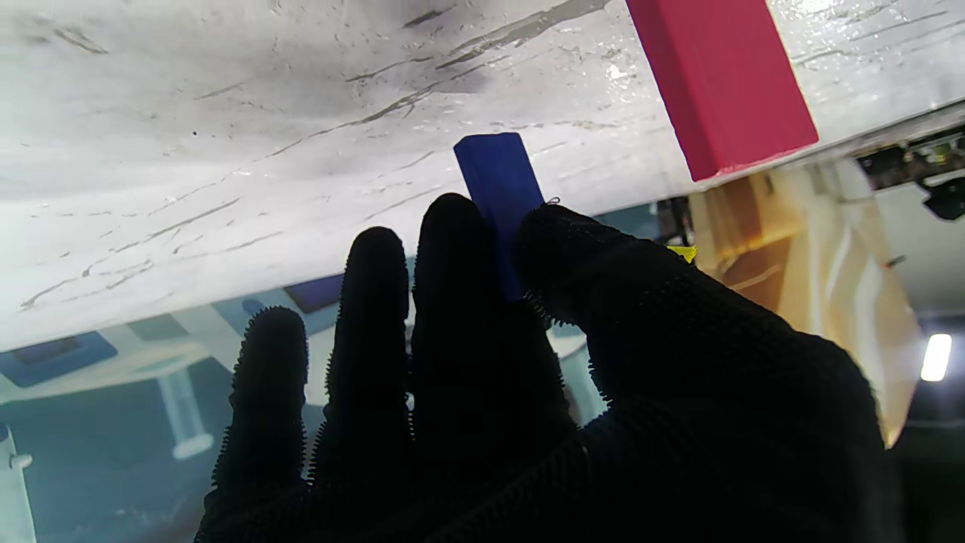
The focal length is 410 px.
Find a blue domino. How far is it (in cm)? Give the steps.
Location: (491, 153)
Opposite edges: (487, 220), (544, 200)
Size in the image = √((544 - 487)² + (220 - 200)²) = 60 px
Physical size ≈ 1.6 cm
Depth = focal length × physical size / size in the image = 410 × 1.6 / 60 = 10.9 cm
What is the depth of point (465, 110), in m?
0.115
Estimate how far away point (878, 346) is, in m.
1.642
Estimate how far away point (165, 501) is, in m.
0.420
